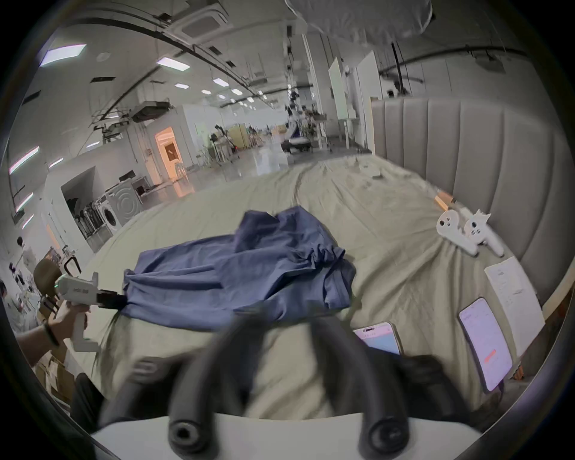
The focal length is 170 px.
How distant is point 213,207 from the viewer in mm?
678

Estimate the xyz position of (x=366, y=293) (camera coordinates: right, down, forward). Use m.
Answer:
(0.126, 0.103, 0.244)

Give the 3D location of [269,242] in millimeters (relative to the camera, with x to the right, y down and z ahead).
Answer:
(-42, 29, 389)

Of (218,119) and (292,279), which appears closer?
(292,279)

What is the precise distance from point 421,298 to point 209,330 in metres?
0.358

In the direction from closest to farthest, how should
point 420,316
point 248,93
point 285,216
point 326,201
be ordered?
point 420,316 < point 285,216 < point 326,201 < point 248,93

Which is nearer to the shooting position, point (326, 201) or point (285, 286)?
point (285, 286)

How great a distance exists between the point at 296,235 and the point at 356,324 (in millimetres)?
236

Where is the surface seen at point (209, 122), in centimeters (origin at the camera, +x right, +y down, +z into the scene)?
(-327.9, -447.5, 569.9)

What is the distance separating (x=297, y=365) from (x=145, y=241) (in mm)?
772

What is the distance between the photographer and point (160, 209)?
3.033ft

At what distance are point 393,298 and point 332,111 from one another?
580.1cm

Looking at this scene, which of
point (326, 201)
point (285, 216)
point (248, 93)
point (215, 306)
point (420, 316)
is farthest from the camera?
point (248, 93)

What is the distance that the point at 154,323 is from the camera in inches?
10.03

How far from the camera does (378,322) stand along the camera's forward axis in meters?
0.200

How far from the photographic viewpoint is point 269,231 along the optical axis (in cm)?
41.5

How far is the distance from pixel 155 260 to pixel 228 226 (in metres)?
0.258

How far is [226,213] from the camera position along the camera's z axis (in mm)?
602

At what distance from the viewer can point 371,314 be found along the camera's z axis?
21.3 cm

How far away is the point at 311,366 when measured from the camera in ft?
0.570

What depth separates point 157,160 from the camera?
5.559 meters

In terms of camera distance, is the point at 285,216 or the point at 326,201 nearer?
the point at 285,216

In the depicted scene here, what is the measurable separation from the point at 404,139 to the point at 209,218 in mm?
875
